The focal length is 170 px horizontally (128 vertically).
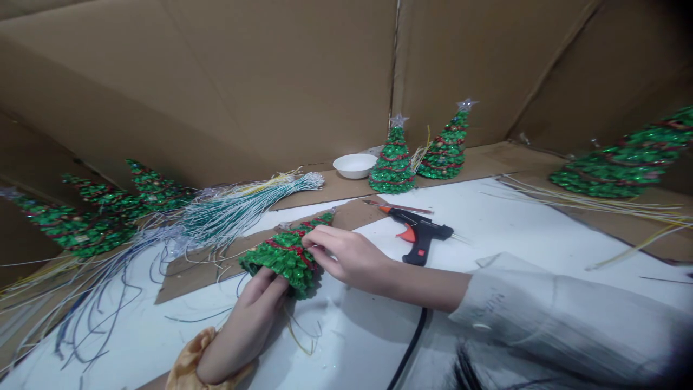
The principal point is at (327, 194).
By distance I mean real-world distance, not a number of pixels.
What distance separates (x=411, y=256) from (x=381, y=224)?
3.56 inches

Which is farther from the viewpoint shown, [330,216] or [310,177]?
[310,177]

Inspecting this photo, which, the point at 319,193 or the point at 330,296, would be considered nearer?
the point at 330,296

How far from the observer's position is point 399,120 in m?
0.285

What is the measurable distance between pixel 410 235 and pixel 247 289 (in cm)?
24.2

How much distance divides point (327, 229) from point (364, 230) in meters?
0.128

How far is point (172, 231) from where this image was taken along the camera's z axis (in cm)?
36.8

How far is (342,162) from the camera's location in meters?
0.451

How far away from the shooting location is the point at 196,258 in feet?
1.024

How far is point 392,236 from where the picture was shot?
28.8 cm

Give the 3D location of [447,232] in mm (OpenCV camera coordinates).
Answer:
(184, 77, 263)

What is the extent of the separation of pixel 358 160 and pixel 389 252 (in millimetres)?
300

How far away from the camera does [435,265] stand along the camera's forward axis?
236 mm

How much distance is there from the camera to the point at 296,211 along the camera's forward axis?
386 millimetres

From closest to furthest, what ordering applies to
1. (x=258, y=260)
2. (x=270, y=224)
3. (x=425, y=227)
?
1. (x=258, y=260)
2. (x=425, y=227)
3. (x=270, y=224)

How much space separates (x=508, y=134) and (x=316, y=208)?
0.623 m

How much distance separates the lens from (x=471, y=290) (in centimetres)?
15.4

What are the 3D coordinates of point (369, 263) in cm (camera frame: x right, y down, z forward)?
(4.1, 9.1, 17.1)

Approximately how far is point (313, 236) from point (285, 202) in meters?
0.243

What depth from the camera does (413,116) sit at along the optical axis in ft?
1.388

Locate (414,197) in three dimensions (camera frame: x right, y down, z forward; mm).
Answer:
(183, 8, 367)

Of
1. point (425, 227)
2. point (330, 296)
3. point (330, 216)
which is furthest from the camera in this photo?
point (330, 216)

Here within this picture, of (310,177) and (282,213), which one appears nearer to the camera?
(282,213)
